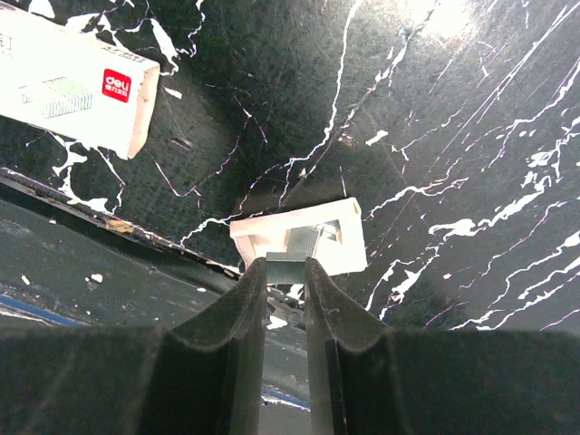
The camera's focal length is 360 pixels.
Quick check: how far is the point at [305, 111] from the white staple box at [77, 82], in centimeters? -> 7.5cm
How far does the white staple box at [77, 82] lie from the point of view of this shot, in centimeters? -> 10.7cm
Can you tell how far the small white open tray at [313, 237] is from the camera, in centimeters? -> 15.3cm
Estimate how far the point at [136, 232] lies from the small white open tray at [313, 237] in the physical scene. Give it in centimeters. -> 8.4cm
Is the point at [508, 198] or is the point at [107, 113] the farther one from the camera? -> the point at [508, 198]
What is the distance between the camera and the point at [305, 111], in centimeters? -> 13.2cm
